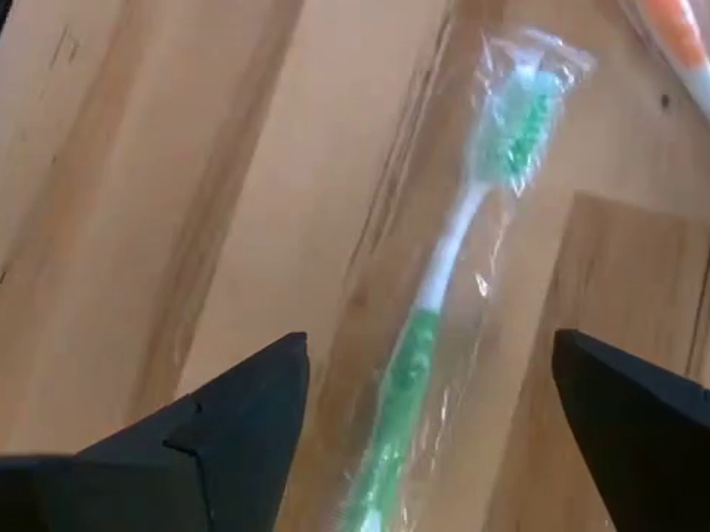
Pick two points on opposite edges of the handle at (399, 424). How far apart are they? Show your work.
True size ≈ 1.0 cm
Opposite edges: (376, 417), (416, 429)
Size in pixels = √((416 − 376)² + (429 − 417)²) = 42 px
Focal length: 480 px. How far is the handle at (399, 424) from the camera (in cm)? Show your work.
Distance from the camera = focal length × true size ÷ size in pixels = 480 × 1.0 ÷ 42 = 11.4 cm
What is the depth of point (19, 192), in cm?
14.1
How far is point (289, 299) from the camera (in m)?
0.127
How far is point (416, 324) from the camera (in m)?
0.120
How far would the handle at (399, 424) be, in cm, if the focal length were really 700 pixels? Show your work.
Distance from the camera = focal length × true size ÷ size in pixels = 700 × 1.0 ÷ 42 = 16.7 cm
